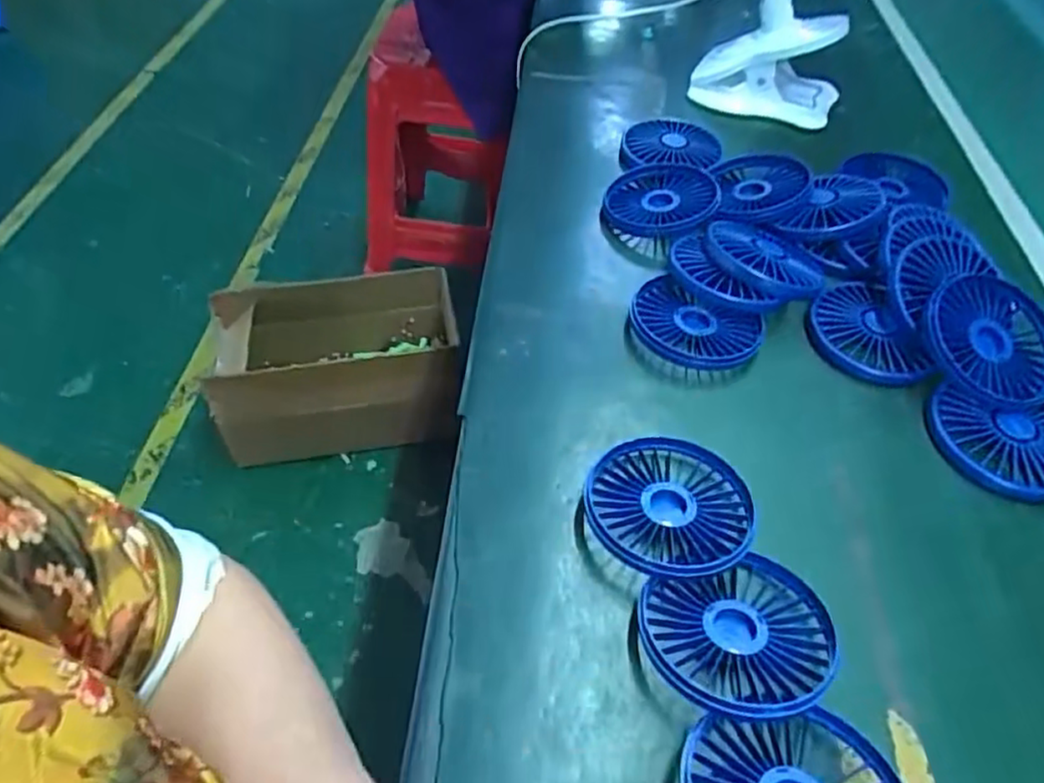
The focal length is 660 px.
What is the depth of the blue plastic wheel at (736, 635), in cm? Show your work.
Edge pixels: (639, 635), (836, 635)
Physical size ~ 9.2 cm
Size in the image = 836 - 639 = 197 px
Distance from the camera = focal length * physical size / size in the image = 660 * 9.2 / 197 = 30.8 cm
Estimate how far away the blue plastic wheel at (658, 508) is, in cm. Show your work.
Edge pixels: (583, 507), (753, 507)
Physical size ~ 9.1 cm
Size in the image = 753 - 583 = 170 px
Distance from the camera = focal length * physical size / size in the image = 660 * 9.1 / 170 = 35.3 cm
